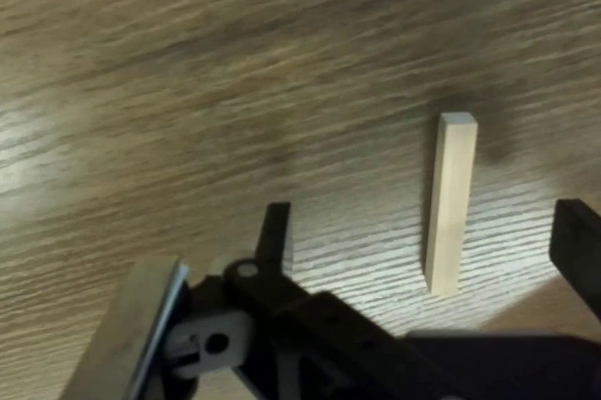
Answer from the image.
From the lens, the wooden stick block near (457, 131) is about 157 mm away.
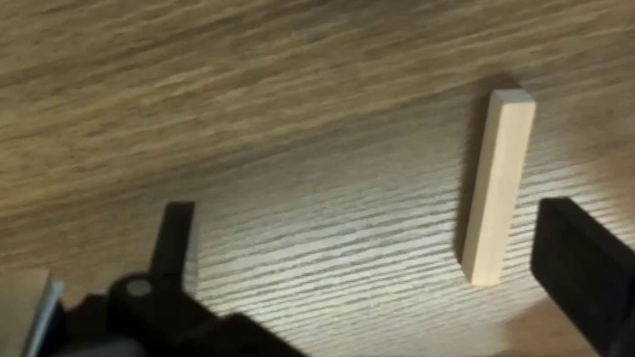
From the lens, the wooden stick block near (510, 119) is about 188 mm away.
